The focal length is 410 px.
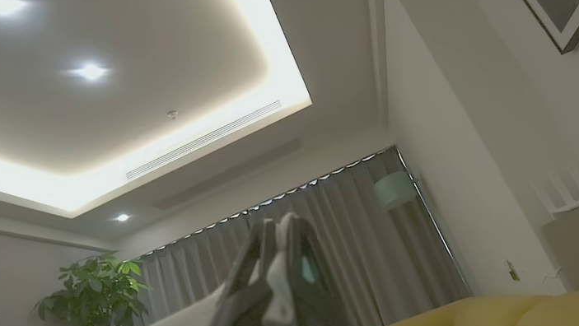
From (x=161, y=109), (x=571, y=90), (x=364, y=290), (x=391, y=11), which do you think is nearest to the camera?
(x=571, y=90)

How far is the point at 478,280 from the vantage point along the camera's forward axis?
2654 millimetres

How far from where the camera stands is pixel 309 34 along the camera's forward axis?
2.472 m

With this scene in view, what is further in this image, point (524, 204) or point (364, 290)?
point (364, 290)

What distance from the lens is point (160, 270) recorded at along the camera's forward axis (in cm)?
389.4

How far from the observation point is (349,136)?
382.3 cm

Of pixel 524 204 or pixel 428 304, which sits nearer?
pixel 524 204

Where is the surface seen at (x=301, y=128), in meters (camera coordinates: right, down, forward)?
(0.096, -0.280, 3.453)

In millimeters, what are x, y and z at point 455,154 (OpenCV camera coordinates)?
(838, -40, 2082)

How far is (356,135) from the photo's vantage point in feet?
12.511

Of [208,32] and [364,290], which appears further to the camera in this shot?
[364,290]

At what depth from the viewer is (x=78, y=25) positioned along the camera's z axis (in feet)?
6.782

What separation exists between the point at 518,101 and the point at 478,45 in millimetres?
302

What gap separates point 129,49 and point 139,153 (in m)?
1.124

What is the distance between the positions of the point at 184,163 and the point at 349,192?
1.472 meters

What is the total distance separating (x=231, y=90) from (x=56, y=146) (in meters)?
1.297

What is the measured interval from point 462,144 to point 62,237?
3291 mm

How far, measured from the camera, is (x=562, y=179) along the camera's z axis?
4.938 ft

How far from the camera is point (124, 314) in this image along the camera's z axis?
118.74 inches

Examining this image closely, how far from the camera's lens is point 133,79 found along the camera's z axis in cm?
250.9

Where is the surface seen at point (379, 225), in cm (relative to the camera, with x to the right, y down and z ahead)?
(77.9, 54.4, 351.9)

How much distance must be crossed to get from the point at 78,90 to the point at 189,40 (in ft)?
2.429

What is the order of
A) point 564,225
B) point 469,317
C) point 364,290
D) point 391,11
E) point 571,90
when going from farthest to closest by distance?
point 364,290, point 391,11, point 469,317, point 571,90, point 564,225
